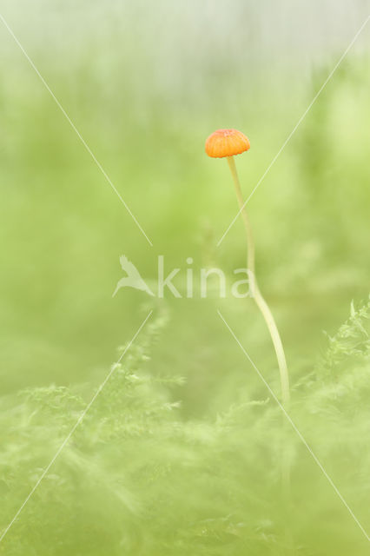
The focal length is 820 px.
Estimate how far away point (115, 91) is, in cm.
16.3
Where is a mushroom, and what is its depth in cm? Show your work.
Location: (229, 150)
Endpoints: (221, 129), (287, 400)
Size in pixels = √((287 - 221)² + (400 - 129)²) = 279 px
Physical size ≈ 4.6 cm
Distance from the camera = focal length × physical size / size in pixels = 820 × 4.6 / 279 = 13.5 cm
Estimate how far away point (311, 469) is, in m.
0.121
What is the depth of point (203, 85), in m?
0.163
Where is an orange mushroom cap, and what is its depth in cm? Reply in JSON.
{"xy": [227, 143], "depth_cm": 13.6}
